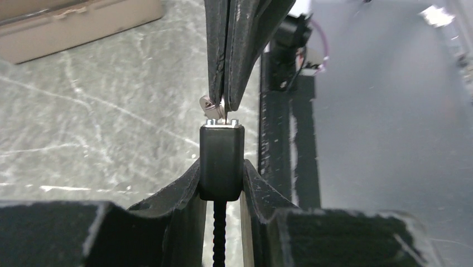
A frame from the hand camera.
**Question:** In this image, is the black KAIJING padlock narrower than 3.4cm?
[A] Yes
[B] No
**Answer:** A

**Question:** So how far away from us is the black KAIJING padlock in this picture?
[A] 7cm
[B] 10cm
**Answer:** B

**Question:** The black KAIJING padlock, length end to end, in cm? No need to be exact.
**Answer:** 3cm

